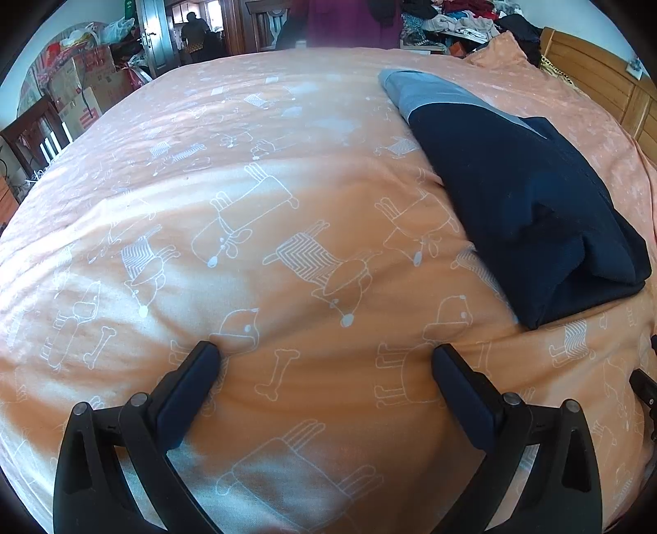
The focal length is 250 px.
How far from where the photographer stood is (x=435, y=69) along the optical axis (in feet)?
1.59

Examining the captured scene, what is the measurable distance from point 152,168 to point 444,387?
282 millimetres

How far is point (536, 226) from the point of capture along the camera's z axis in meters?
0.11

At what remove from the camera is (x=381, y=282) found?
0.11 metres

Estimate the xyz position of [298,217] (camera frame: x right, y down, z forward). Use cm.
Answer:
(-1.5, -3.0, 13.5)

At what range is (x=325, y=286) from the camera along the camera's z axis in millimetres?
112

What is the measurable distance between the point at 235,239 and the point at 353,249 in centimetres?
6.2

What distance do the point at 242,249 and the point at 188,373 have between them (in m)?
0.07

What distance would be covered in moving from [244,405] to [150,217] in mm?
143

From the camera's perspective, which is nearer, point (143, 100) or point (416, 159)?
point (416, 159)

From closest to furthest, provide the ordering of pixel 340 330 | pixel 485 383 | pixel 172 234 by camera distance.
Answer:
pixel 485 383 → pixel 340 330 → pixel 172 234

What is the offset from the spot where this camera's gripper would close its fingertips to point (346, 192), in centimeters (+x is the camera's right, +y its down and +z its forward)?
(1.3, -8.4, 1.7)

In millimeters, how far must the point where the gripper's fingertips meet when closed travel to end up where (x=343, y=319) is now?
31

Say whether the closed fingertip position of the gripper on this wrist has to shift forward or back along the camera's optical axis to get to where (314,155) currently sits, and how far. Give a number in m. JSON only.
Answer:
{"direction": "forward", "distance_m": 0.045}

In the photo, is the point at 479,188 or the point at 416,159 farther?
the point at 416,159

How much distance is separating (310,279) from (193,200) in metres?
0.10

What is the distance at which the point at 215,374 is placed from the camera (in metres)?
0.09

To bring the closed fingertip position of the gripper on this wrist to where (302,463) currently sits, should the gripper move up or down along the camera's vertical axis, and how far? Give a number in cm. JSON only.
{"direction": "down", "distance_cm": 3.3}

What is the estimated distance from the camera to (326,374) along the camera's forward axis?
0.299 ft

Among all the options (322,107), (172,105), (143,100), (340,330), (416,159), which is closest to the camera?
(340,330)

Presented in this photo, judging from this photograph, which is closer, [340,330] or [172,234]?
[340,330]

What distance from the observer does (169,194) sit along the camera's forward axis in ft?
0.51

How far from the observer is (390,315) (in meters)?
0.11

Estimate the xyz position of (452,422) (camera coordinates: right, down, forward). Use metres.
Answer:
(0.051, 0.060, 0.079)

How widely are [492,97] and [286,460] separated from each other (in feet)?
2.13

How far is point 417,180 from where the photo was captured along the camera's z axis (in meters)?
0.16

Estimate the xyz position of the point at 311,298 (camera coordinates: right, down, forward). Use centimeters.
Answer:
(-0.6, 1.1, 10.9)
